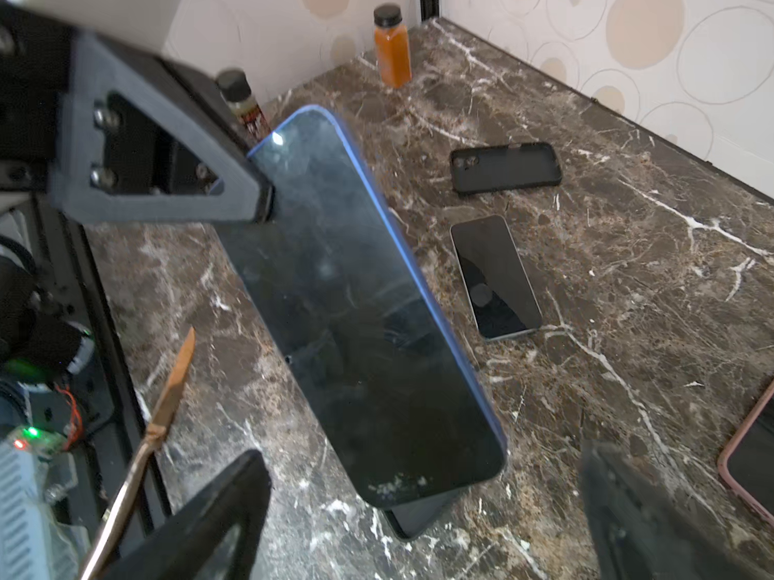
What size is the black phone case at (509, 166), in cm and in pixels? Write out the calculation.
Physical span ≈ 14.9 cm
Opposite edges: (451, 173), (558, 161)
Span in pixels = √((558 − 451)² + (173 − 161)²) = 108 px
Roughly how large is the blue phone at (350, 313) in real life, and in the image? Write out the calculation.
Physical span ≈ 14.4 cm
Opposite edges: (261, 143), (444, 491)
Span in pixels = √((444 − 261)² + (491 − 143)²) = 393 px
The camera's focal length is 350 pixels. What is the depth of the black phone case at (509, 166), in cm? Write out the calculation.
Depth = focal length × physical span ÷ span in pixels = 350 × 14.9 ÷ 108 = 48.3 cm
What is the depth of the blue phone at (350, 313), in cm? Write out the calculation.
Depth = focal length × physical span ÷ span in pixels = 350 × 14.4 ÷ 393 = 12.8 cm
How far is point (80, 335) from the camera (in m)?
0.371
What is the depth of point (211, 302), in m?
0.411
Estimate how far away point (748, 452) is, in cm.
29.3
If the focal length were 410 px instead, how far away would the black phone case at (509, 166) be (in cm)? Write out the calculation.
Depth = focal length × physical span ÷ span in pixels = 410 × 14.9 ÷ 108 = 56.6 cm
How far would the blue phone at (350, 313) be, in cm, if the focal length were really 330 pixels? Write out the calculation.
Depth = focal length × physical span ÷ span in pixels = 330 × 14.4 ÷ 393 = 12.1 cm
